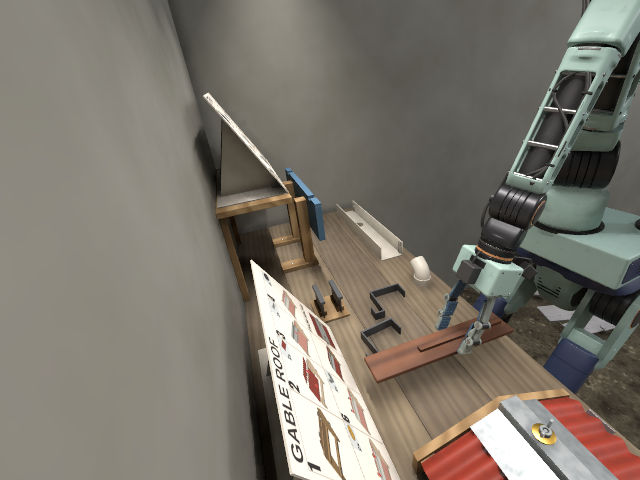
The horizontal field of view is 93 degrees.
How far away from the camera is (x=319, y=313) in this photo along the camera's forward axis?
2.725 feet

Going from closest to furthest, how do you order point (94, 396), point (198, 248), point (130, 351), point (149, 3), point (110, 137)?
point (94, 396) → point (130, 351) → point (110, 137) → point (198, 248) → point (149, 3)

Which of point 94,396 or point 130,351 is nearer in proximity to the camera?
point 94,396

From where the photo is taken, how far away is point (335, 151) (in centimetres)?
135.0

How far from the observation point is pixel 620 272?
616 mm

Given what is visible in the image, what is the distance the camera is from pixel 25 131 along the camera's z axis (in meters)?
0.136

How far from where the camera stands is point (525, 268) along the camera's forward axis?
1.853 feet

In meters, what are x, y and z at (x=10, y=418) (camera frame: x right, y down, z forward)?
(-0.098, 0.057, 0.095)

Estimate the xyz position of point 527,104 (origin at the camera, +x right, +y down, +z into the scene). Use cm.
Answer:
(105.7, -69.0, 153.6)

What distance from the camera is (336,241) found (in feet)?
3.977

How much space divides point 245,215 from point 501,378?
109.6cm

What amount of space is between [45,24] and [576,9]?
203.7cm

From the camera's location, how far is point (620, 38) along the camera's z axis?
1.306 ft

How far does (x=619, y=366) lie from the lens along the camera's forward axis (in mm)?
1430

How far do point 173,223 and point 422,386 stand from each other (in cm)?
57.7

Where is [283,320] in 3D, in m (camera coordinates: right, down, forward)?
(-0.067, 0.148, 0.554)

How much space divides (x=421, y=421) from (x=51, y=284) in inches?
24.76

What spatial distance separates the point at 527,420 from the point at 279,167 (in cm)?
114.9

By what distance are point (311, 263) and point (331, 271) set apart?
0.266 ft

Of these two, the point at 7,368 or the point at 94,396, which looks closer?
the point at 7,368

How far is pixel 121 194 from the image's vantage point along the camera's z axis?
0.225 m

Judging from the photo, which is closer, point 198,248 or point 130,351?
point 130,351

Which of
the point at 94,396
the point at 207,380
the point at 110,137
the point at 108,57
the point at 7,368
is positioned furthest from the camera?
the point at 207,380
